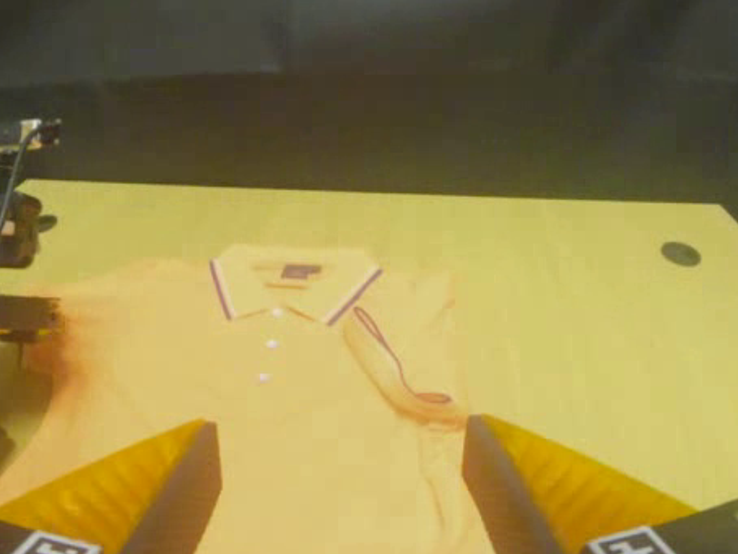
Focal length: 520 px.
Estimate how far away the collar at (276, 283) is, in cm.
52.7
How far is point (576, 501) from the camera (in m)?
0.090
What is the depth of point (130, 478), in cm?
10.6
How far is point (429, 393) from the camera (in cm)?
34.6
